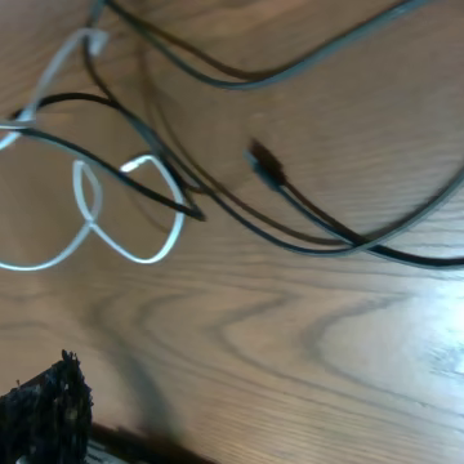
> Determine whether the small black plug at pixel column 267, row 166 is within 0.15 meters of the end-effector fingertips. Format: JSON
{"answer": false}
